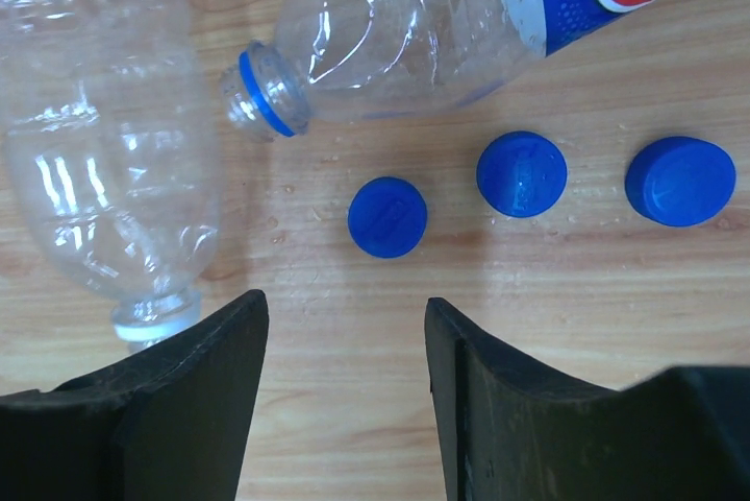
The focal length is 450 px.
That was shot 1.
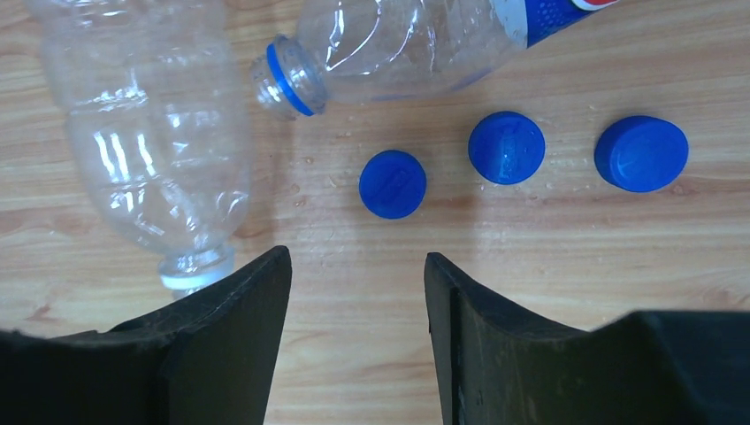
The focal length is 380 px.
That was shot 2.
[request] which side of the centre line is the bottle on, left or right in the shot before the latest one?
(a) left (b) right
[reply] (a)
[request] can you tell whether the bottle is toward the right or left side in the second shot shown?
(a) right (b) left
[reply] (b)
